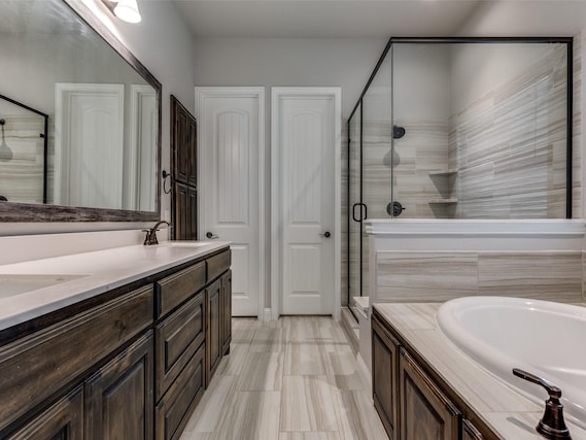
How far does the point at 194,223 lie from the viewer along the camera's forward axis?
3.02m

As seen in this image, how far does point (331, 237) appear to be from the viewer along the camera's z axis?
10.3 ft

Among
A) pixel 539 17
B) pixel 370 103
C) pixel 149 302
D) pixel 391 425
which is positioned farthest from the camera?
pixel 370 103

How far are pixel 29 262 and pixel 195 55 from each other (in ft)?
8.82

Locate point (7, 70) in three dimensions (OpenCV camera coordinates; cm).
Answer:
(-101, -53, 109)

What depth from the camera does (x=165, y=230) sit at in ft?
7.77

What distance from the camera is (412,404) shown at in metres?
1.06

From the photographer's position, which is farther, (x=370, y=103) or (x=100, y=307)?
(x=370, y=103)

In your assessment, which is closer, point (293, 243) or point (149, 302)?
point (149, 302)

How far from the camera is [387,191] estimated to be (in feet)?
7.31

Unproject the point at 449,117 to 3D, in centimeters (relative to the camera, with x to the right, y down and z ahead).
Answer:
(155, -101, 296)

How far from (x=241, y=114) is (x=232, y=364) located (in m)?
2.32

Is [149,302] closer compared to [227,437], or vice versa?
[149,302]

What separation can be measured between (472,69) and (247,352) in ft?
9.57

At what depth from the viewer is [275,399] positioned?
5.73ft

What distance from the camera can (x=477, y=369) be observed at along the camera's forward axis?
906 mm

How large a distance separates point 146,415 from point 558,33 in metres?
2.84

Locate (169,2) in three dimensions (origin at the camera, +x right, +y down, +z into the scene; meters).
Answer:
(-1.01, -1.79, 2.52)

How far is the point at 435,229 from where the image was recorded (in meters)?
1.67

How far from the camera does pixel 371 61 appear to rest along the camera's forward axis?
3.14 metres

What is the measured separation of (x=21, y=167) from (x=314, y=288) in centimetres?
253

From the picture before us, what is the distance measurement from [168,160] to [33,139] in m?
1.29

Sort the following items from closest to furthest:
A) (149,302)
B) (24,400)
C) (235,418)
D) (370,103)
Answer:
(24,400) → (149,302) → (235,418) → (370,103)
